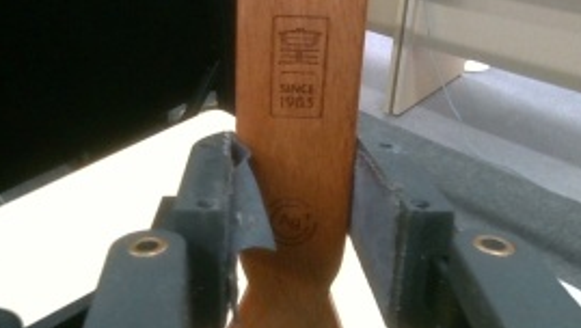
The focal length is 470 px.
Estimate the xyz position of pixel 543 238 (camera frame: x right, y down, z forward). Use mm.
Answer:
(872, 256, 1730)

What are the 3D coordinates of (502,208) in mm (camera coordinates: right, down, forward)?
(785, 162, 1844)

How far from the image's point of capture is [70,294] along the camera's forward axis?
1.561 ft

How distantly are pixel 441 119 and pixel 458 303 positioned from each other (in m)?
2.384

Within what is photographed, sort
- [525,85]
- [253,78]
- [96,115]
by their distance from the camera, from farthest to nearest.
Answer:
[525,85], [96,115], [253,78]

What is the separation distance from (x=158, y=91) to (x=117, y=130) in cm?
14.5

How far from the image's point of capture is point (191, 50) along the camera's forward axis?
1.196 meters

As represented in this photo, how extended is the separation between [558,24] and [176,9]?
4.319ft

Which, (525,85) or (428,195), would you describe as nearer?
(428,195)

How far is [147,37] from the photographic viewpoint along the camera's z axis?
1072 mm

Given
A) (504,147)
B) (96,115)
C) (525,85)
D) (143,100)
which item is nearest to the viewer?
(96,115)

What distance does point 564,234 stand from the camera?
1.746 meters

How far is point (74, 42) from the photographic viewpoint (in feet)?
3.042

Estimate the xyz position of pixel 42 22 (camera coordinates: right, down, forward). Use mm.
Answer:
(-483, -275, 857)

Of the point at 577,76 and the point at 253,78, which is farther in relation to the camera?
the point at 577,76

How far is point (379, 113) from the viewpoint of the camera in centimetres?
231.1

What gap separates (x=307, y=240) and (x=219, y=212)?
0.028 meters

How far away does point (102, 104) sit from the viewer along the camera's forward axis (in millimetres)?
1042

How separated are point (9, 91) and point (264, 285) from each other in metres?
0.951

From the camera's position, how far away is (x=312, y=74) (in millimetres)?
88

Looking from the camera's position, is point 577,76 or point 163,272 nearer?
point 163,272

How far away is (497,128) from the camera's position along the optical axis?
2289mm

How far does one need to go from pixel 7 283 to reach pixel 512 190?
1.855 meters
